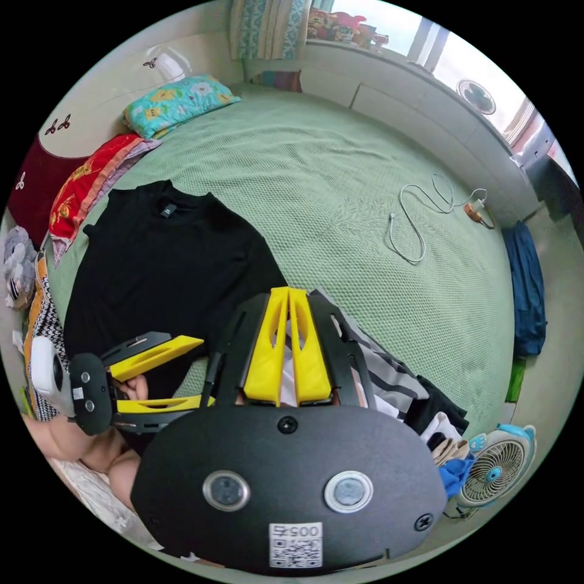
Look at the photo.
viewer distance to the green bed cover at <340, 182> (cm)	33.4
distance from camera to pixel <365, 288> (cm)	25.4
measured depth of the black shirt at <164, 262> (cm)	23.4
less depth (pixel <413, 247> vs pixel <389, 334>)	pixel <389, 334>
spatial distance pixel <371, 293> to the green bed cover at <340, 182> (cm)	27.0
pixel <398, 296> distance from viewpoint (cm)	25.8
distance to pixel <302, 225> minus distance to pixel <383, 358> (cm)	9.5
